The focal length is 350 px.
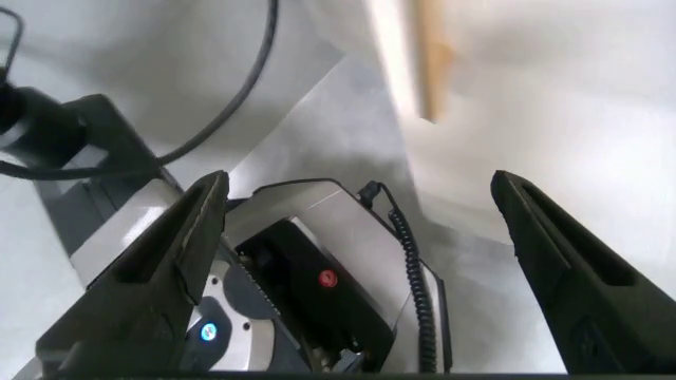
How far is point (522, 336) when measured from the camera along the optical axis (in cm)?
65.6

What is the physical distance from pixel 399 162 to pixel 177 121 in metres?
0.582

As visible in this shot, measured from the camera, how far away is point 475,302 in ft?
2.291

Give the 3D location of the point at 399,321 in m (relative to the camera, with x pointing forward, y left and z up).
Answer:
(0.619, -0.114, -0.240)

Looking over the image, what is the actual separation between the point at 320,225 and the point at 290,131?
1.598 ft

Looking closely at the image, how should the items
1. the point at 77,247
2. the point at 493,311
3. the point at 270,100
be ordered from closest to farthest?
the point at 77,247
the point at 493,311
the point at 270,100

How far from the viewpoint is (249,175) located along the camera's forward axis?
110.5 cm

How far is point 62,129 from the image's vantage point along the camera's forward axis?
0.502 m

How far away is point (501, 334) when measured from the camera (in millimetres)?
669

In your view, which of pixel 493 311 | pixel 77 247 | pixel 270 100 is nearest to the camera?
pixel 77 247

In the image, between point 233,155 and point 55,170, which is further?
point 233,155

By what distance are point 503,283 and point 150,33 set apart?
88.8 centimetres

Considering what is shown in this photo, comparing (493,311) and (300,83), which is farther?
(300,83)

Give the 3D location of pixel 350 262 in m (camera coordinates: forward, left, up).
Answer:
(0.658, -0.026, -0.141)

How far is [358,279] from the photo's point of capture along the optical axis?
648 mm

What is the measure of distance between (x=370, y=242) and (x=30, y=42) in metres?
0.701

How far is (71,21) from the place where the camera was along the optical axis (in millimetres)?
613

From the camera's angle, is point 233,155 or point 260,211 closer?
point 260,211

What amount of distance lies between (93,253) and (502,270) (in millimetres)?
693

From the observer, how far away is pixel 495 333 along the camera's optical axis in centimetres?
67.3

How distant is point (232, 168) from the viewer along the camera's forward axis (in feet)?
3.670

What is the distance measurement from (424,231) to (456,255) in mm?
85

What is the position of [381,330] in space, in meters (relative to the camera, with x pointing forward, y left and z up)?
(0.615, -0.081, -0.255)
